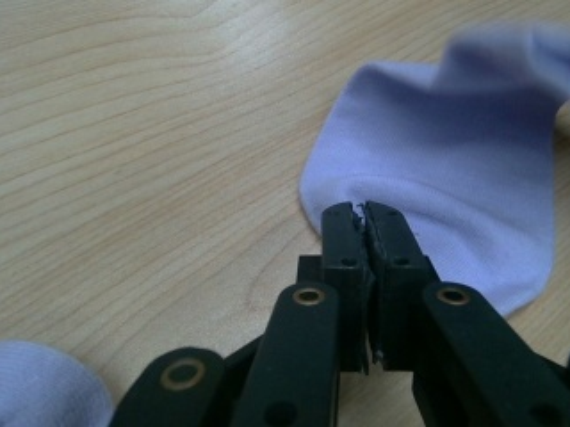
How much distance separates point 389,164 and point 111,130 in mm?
91

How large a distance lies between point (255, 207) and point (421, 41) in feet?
0.365

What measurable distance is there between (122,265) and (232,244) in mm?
30

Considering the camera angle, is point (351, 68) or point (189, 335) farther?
point (351, 68)

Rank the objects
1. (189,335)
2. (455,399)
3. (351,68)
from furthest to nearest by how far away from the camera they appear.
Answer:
(351,68)
(189,335)
(455,399)

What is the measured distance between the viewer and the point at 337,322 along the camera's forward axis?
0.206 feet

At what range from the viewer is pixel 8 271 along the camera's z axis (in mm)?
108

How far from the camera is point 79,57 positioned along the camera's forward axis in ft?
0.491

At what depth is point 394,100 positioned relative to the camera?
0.125 m

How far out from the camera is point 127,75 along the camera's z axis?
14.6 cm

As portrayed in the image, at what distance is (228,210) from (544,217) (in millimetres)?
103

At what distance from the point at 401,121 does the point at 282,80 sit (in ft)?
0.167

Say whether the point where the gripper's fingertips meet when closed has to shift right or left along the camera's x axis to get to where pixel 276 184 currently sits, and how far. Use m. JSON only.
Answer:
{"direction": "left", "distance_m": 0.022}

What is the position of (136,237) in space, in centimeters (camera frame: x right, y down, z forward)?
(-4.2, 0.7, 11.4)

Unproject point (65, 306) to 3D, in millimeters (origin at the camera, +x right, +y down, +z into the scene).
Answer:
(-56, 24, 104)

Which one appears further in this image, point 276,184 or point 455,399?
point 276,184

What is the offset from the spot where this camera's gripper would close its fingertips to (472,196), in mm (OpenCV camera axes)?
(42, -13, 10)

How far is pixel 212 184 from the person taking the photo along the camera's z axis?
0.124m

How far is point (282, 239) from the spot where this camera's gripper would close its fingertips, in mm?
21

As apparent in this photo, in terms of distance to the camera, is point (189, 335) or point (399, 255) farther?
point (189, 335)

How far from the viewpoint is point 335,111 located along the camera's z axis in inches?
5.09

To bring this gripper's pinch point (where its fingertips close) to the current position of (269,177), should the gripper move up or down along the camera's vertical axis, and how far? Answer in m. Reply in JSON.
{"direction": "up", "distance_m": 0.019}

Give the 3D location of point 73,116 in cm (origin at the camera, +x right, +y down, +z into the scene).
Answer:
(-7.0, -3.2, 13.5)

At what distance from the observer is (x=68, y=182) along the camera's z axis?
0.401 ft

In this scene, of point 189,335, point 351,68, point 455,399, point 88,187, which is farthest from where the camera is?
point 351,68

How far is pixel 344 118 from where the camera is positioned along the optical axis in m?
0.127
